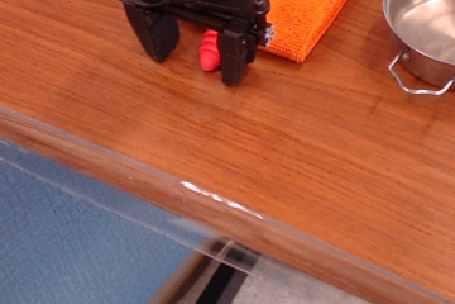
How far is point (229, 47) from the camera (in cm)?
43.0
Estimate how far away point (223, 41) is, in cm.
42.9
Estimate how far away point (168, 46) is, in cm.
48.3
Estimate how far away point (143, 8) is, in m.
0.45
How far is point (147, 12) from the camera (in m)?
0.45
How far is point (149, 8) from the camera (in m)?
0.45
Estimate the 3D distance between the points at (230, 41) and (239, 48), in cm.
0.7
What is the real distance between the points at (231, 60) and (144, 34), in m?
0.06
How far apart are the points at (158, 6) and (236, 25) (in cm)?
5.6
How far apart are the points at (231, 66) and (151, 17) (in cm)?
5.8
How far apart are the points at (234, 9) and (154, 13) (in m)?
0.07
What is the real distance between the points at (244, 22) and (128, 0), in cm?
7.4
